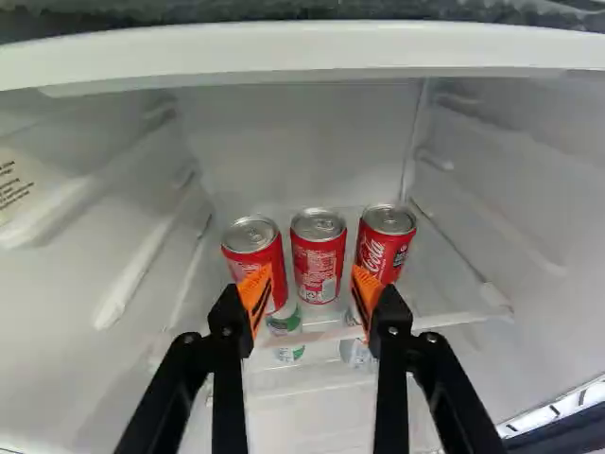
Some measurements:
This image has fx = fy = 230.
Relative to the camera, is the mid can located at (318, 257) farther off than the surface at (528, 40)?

Yes.

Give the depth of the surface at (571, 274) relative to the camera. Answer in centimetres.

Around 19 cm.

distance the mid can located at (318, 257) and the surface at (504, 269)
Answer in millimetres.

Around 219 mm.

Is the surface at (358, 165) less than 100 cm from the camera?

Yes.

